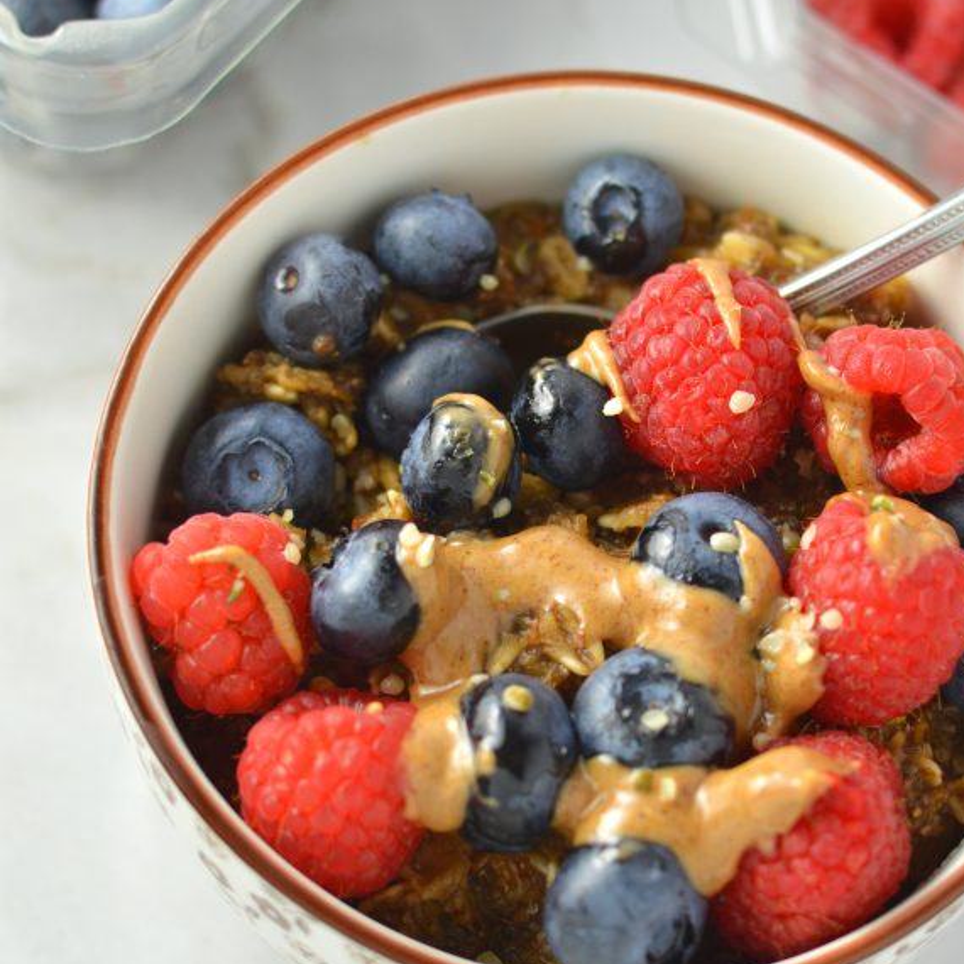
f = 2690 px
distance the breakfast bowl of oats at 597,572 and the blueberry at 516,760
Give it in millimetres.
29 mm
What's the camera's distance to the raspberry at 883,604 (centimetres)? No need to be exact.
30 cm
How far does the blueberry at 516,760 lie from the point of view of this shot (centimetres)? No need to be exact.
30 cm
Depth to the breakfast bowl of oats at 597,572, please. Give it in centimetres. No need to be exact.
32 cm
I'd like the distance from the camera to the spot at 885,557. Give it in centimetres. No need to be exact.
30 cm
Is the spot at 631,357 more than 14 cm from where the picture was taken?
Yes
